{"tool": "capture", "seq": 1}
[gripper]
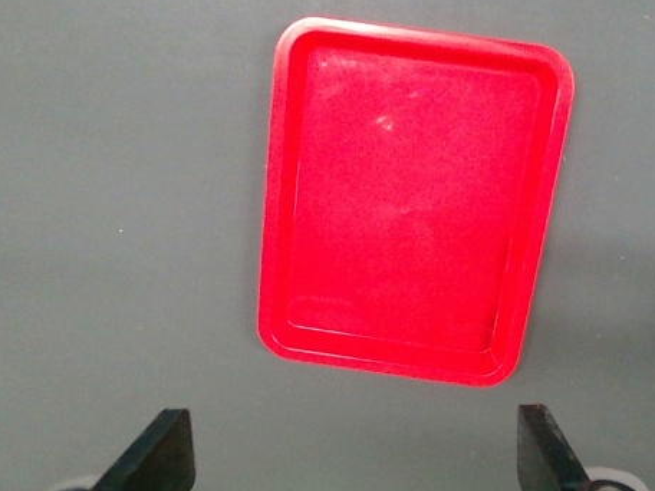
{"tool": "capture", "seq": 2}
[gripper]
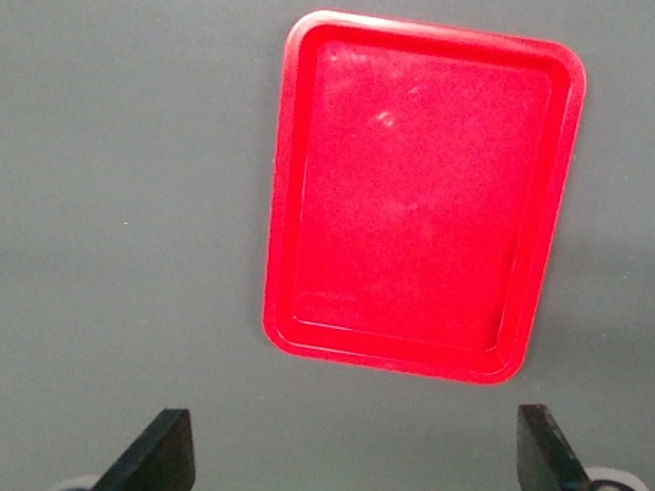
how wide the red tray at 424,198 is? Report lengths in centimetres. 26.9 cm
